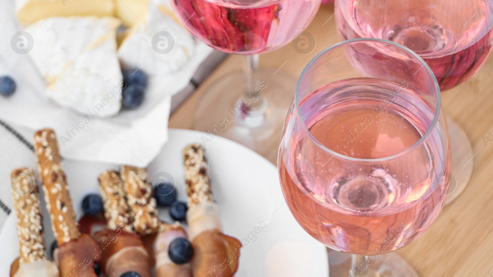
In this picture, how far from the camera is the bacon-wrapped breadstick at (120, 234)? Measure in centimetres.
51.2
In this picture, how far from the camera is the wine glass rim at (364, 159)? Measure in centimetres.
37.4
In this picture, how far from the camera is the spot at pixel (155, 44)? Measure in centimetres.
61.3
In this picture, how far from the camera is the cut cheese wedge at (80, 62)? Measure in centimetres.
61.3
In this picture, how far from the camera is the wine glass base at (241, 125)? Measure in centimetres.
57.3
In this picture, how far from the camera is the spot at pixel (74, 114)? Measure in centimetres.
60.2
